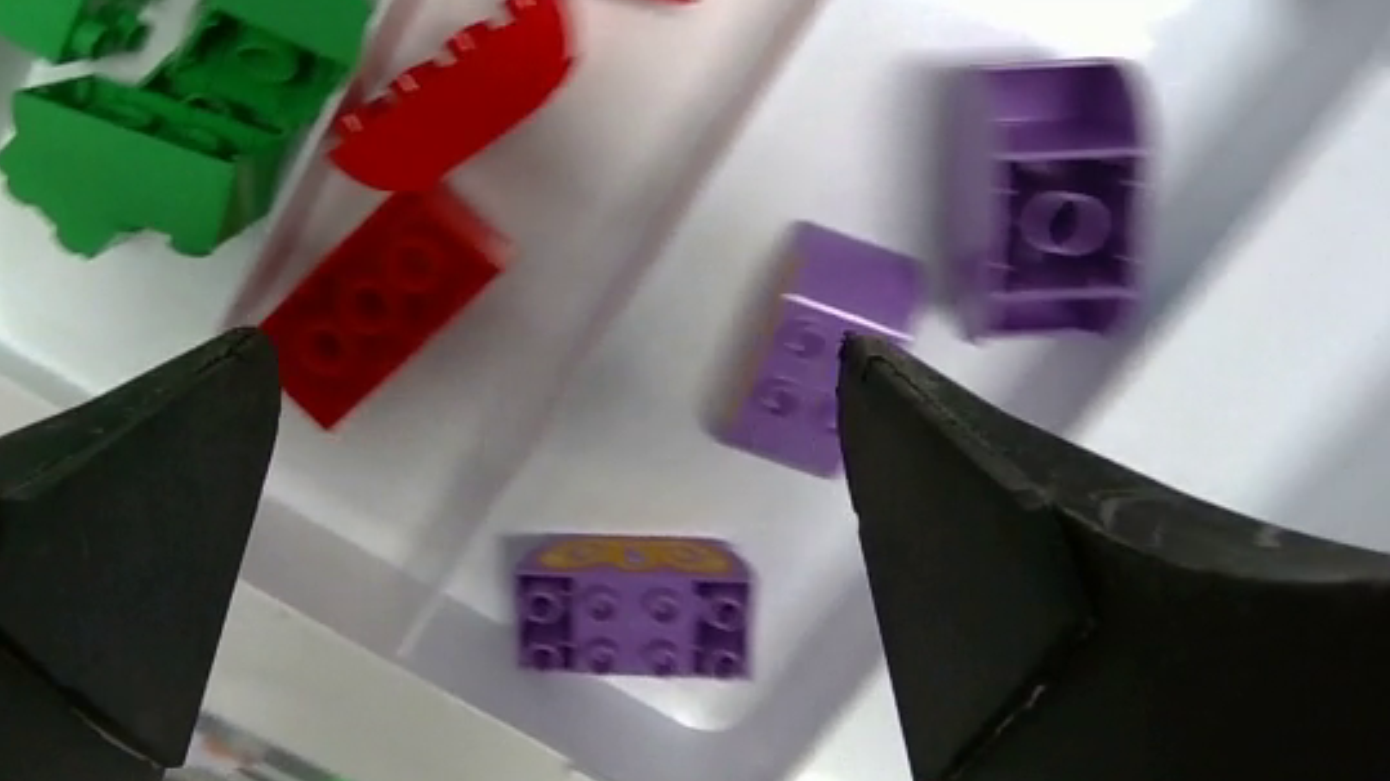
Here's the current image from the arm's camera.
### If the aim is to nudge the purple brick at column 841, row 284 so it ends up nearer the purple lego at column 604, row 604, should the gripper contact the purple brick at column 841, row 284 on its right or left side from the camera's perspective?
right

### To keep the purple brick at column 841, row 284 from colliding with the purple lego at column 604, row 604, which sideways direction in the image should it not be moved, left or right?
left

